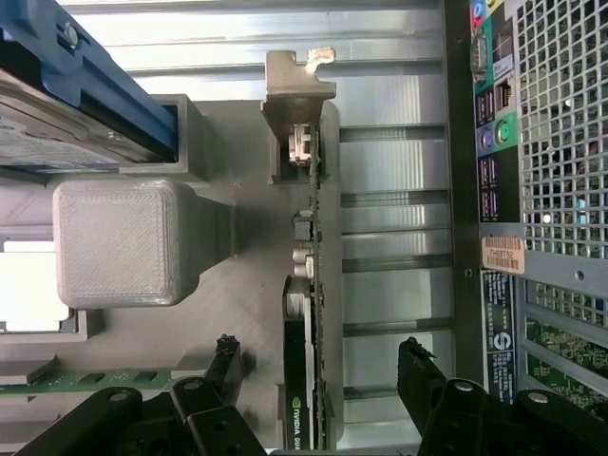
Q1. Guess how far pixel [238, 53] is from the lens.
A: 6.4 centimetres
B: 22.1 centimetres
C: 11.9 centimetres
D: 3.5 centimetres
A1. B: 22.1 centimetres

Q2. Taking depth into account, what's the distance between pixel [75, 255] and pixel [238, 53]?
A: 18.1 centimetres
B: 47.6 centimetres
C: 29.4 centimetres
A2. A: 18.1 centimetres

Q3. Can you measure pixel [533, 239] to pixel [346, 127]?
A: 11.8 centimetres
B: 5.7 centimetres
A3. A: 11.8 centimetres

Q4. What distance separates pixel [89, 262] from the camera?
A: 16.6 centimetres
B: 1.7 centimetres
C: 7.8 centimetres
D: 3.7 centimetres
A4. C: 7.8 centimetres

Q5. Which is the far one, pixel [533, 239] or pixel [61, 237]?
A: pixel [533, 239]
B: pixel [61, 237]
A5. A: pixel [533, 239]

Q6. How far off is pixel [128, 237] from whoever took this picture?
A: 13.9 centimetres
B: 7.8 centimetres
C: 4.4 centimetres
D: 2.5 centimetres
A6. B: 7.8 centimetres

